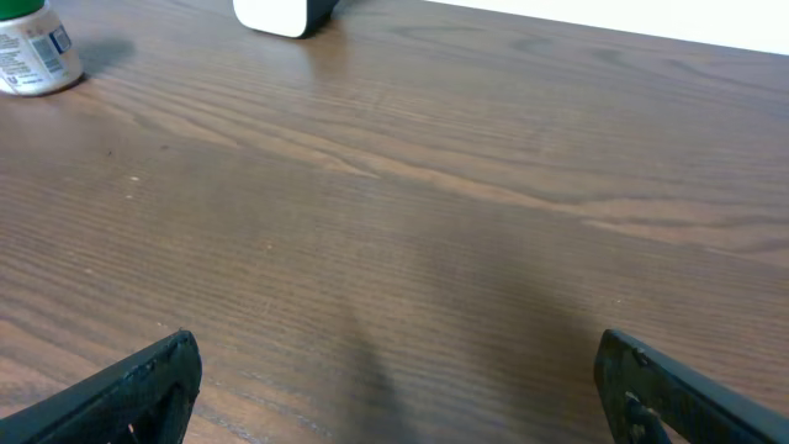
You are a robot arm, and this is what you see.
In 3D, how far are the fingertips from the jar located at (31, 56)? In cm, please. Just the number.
41
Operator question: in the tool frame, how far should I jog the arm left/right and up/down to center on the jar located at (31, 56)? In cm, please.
left: 29, up: 6
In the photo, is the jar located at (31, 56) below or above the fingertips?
above
